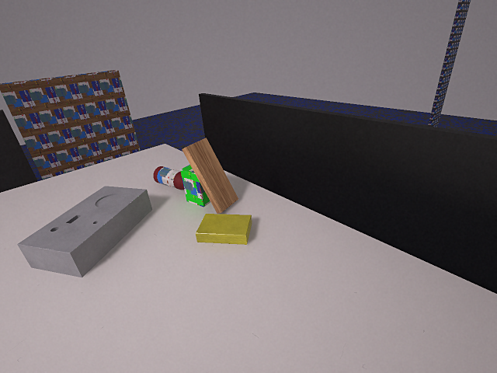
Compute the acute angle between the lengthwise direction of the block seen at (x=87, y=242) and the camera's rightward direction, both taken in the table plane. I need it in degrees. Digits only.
75
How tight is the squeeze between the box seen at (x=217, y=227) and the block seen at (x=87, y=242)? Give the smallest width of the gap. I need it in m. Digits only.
0.137
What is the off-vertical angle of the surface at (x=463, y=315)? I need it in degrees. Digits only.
90
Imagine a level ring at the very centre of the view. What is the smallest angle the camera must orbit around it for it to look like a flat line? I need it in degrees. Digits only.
28
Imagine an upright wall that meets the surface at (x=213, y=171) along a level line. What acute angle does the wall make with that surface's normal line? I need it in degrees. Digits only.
62
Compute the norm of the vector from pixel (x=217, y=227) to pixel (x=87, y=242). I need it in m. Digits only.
0.205
